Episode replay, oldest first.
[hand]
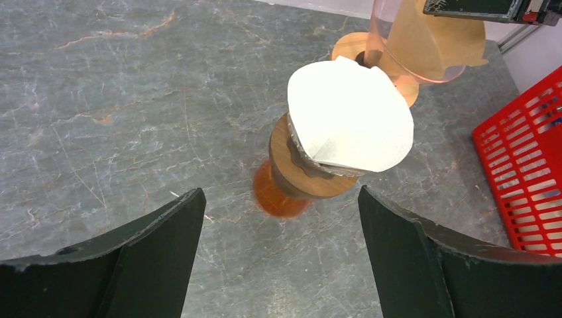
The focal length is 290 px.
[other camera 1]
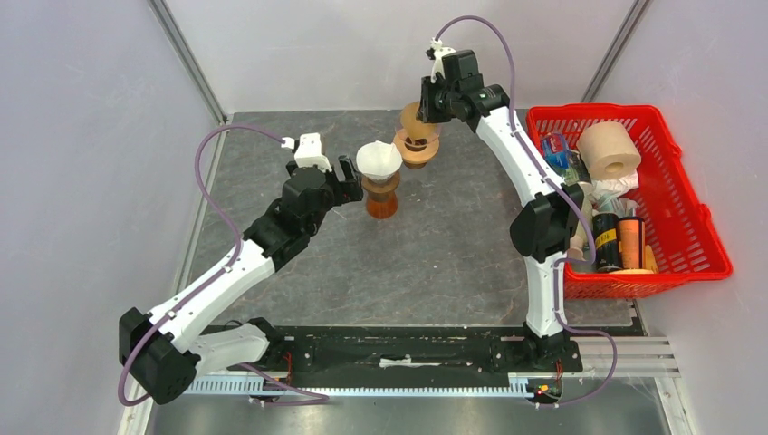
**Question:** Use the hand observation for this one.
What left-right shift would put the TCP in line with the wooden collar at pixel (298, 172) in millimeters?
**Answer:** right by 14

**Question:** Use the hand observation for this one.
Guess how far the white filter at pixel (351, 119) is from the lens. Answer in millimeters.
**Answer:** 216

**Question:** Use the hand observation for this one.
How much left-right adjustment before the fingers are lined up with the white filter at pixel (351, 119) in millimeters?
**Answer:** right by 52

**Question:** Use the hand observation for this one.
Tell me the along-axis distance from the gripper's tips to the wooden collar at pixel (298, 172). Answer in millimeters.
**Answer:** 84

